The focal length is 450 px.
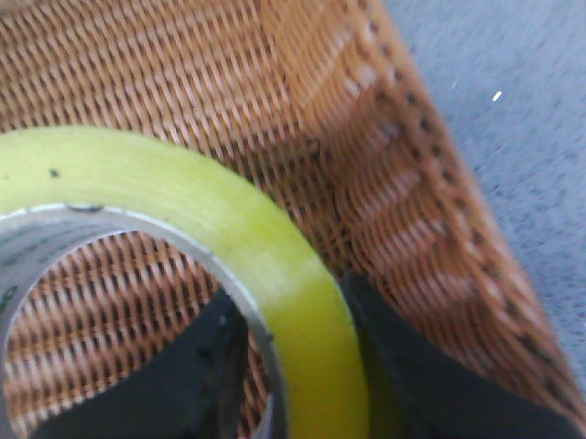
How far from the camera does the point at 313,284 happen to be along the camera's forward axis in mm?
92

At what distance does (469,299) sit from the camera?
0.493 ft

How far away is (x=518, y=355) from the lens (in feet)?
0.461

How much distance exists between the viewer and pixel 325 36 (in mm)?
183

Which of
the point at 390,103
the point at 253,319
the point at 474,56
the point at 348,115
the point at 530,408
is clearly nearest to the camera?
the point at 530,408

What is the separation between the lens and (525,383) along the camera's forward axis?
0.465ft

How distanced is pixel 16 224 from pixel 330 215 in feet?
0.423

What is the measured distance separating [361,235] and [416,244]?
0.098 ft

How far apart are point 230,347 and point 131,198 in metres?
0.034

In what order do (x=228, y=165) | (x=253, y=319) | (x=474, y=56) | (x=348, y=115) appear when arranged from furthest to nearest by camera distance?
(x=474, y=56) > (x=228, y=165) > (x=348, y=115) > (x=253, y=319)

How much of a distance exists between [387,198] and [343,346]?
0.090m

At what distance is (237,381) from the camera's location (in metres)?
0.097

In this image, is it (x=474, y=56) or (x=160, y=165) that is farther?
(x=474, y=56)

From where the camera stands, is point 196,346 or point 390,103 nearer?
point 196,346

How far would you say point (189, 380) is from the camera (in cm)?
7.3

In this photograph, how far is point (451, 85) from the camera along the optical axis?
22.8 centimetres

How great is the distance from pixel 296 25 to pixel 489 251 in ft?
0.412

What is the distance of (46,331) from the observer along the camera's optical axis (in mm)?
196

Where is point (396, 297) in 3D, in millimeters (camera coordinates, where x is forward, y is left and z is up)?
(178, -41, -38)

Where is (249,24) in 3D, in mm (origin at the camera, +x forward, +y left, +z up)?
(227, 22, 89)

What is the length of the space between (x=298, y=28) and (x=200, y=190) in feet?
0.436

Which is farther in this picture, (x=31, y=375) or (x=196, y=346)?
(x=31, y=375)

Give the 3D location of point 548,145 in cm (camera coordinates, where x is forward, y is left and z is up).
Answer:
(21.7, -12.1, 2.6)
